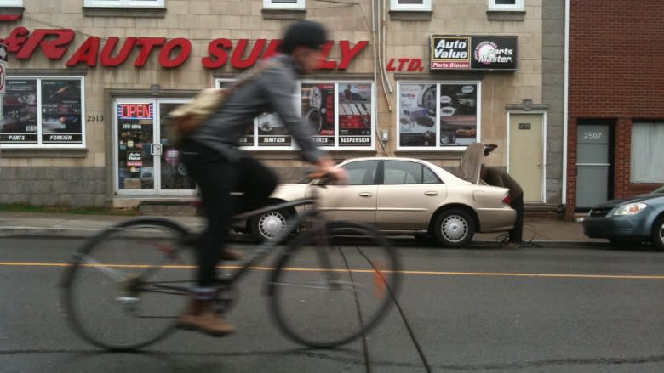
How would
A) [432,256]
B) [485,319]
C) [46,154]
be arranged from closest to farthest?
[485,319]
[432,256]
[46,154]

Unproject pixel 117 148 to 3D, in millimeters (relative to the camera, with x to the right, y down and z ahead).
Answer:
(-5199, -930, 14062)

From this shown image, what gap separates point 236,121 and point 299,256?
2.94ft

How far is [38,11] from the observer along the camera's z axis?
45.0 feet

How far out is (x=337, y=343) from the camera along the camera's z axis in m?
3.73

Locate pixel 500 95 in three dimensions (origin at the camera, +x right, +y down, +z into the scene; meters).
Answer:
(4.13, -2.24, 14.23)

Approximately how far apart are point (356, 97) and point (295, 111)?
36.2 ft

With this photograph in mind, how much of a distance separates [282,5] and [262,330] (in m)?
11.4

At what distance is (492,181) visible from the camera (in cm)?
1066

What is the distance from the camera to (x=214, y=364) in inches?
139

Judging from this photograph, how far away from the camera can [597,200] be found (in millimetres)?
14531

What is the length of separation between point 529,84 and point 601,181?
3.06 metres

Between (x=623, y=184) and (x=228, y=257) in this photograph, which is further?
(x=623, y=184)

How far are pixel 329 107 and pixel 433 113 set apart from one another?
2570 mm

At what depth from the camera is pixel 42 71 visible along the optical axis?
13.8 meters

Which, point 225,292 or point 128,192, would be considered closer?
point 225,292

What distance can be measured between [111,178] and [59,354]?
11.0 meters

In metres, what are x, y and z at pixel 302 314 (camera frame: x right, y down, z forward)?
(-0.18, 0.80, 3.58)

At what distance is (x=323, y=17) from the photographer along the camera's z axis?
46.4ft

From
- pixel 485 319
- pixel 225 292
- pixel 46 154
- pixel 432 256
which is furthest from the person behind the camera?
pixel 46 154

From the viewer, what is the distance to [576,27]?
555 inches

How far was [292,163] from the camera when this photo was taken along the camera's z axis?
14.1 meters

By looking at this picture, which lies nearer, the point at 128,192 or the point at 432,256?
the point at 432,256
